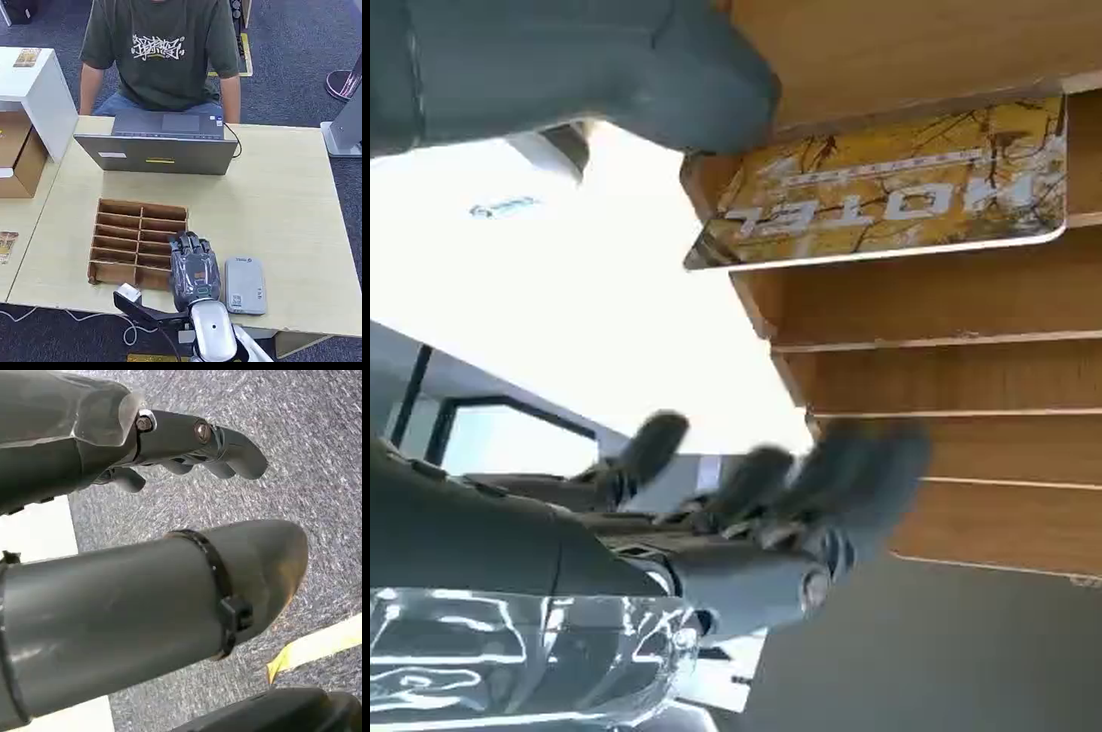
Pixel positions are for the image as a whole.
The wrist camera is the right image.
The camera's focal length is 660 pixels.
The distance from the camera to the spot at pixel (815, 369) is 0.182 m.
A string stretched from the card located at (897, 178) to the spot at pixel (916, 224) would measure 0.014 m.
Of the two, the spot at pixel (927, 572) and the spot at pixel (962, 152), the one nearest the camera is the spot at pixel (962, 152).
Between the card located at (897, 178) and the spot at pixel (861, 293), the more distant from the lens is the spot at pixel (861, 293).
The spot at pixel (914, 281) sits 0.154 m from the camera.
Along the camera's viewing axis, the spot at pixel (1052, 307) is 0.135 m out.
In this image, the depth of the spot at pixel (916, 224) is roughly 0.088 m.
